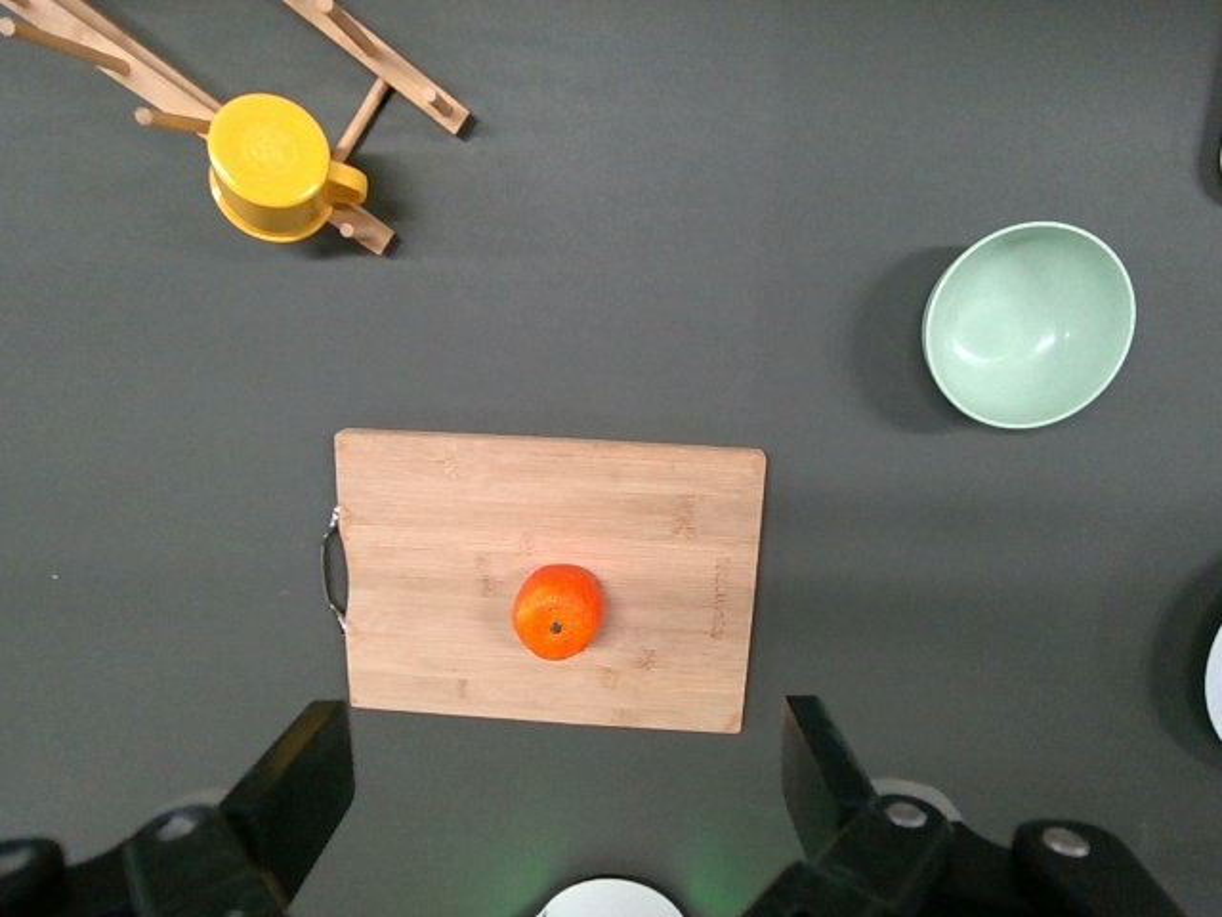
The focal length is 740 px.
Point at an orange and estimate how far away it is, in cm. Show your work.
Pixel: (558, 606)
Endpoints: (536, 654), (580, 567)
Span in the image = sqrt((580 - 536)^2 + (654 - 567)^2) = 97 px
Physical span: about 7.3 cm
Distance from the camera = focal length * physical span / span in the image = 740 * 7.3 / 97 = 55.7 cm
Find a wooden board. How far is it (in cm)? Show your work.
Pixel: (451, 516)
Endpoints: (348, 568), (752, 591)
Span in the image = sqrt((752 - 348)^2 + (591 - 568)^2) = 405 px
Physical span: about 32.3 cm
Distance from the camera = focal length * physical span / span in the image = 740 * 32.3 / 405 = 59.0 cm
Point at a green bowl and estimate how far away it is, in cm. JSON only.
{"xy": [1033, 310], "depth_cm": 51.8}
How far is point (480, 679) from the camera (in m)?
0.61
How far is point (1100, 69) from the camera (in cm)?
49.2
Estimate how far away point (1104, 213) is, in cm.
51.3
